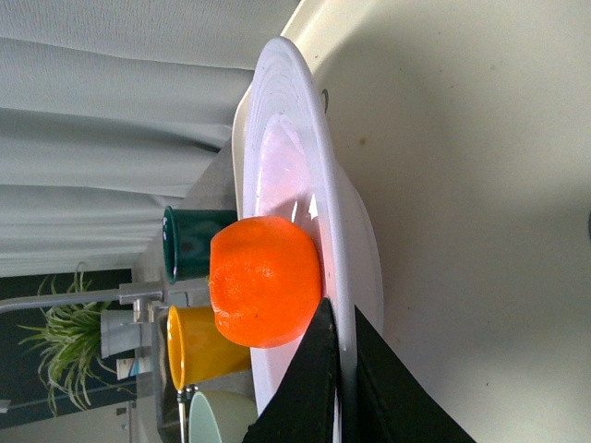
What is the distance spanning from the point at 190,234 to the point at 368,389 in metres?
0.286

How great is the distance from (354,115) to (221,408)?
0.226m

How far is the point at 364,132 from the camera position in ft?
0.614

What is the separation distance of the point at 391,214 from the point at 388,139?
35 mm

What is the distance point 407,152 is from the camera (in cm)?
16.0

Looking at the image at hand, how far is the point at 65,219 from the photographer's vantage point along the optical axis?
0.616m

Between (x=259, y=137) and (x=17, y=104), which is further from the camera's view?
(x=17, y=104)

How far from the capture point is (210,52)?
0.795 feet

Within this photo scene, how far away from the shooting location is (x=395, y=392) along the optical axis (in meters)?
0.066

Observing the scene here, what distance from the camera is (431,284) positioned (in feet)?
0.488

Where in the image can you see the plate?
[305, 176]

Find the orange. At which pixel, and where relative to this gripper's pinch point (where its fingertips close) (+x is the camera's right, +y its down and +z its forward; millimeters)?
(263, 281), offset (-22, 2, 59)

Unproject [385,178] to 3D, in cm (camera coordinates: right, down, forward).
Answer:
(4.2, -2.2, 17.3)

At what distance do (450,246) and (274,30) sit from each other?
184 millimetres

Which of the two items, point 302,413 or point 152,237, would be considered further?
point 152,237

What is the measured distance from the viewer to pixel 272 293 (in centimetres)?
15.9

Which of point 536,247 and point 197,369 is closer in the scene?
point 536,247

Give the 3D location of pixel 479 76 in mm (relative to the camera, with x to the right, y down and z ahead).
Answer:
(65, -53, 129)

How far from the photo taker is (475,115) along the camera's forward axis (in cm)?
13.1
